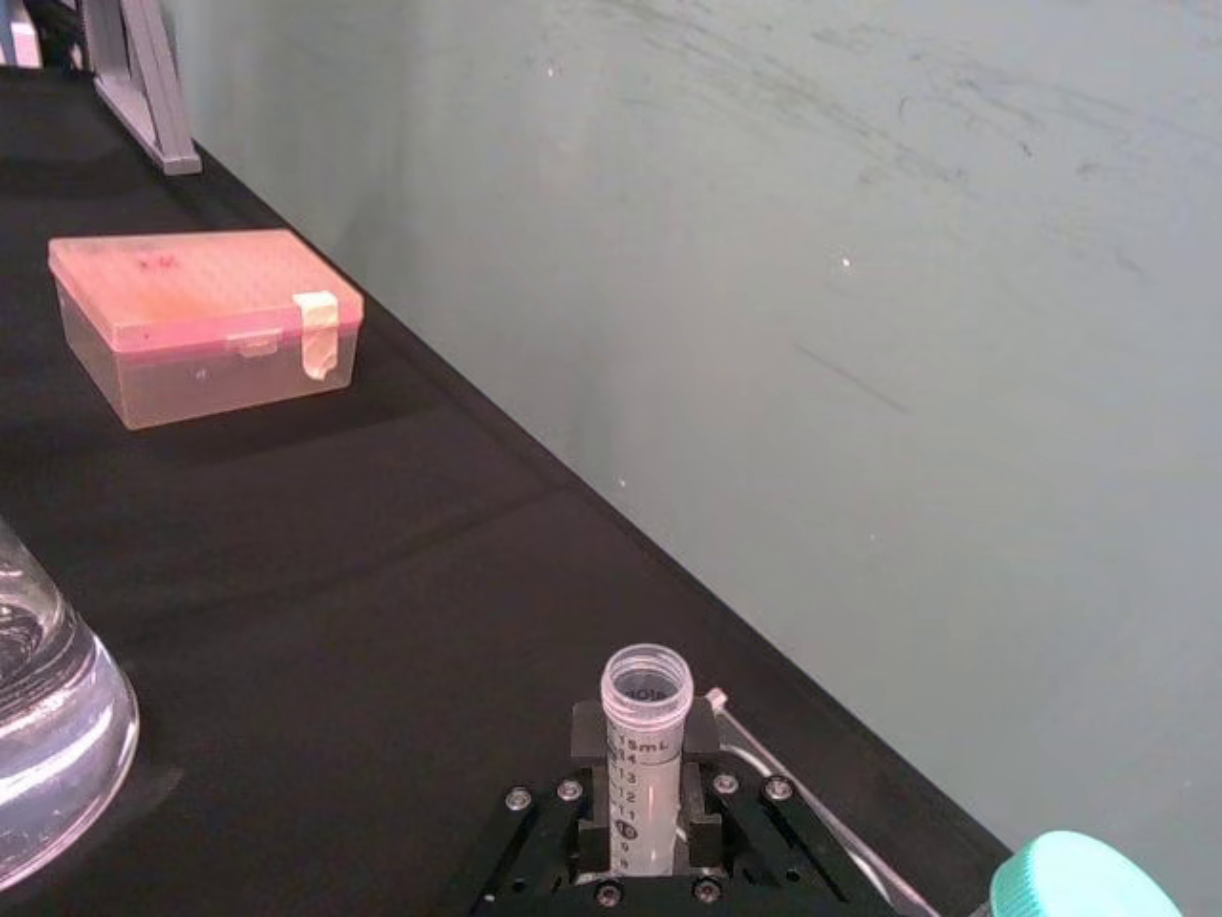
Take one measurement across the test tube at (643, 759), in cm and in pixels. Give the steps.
Actual size ~ 1.4 cm
Endpoints: (608, 759), (680, 759)
Apparent size = 680 - 608 = 72 px
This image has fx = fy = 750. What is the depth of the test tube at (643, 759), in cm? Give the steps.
Distance from the camera = focal length * actual size / apparent size = 750 * 1.4 / 72 = 14.6 cm
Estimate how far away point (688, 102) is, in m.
0.69
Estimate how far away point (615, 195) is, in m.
0.78
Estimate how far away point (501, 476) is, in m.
0.39
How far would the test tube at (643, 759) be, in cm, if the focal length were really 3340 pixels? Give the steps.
Distance from the camera = focal length * actual size / apparent size = 3340 * 1.4 / 72 = 64.9 cm
